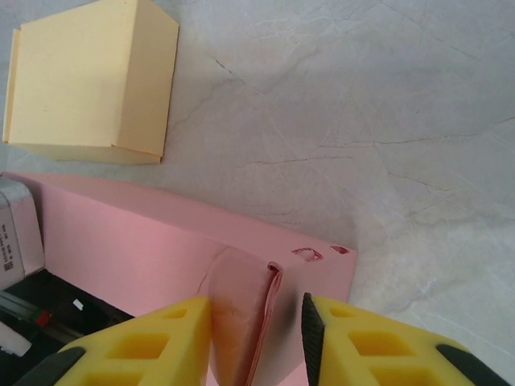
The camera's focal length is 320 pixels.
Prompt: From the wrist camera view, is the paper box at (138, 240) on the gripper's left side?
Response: yes

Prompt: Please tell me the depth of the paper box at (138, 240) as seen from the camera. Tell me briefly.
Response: The paper box at (138, 240) is at a depth of 11.0 cm.

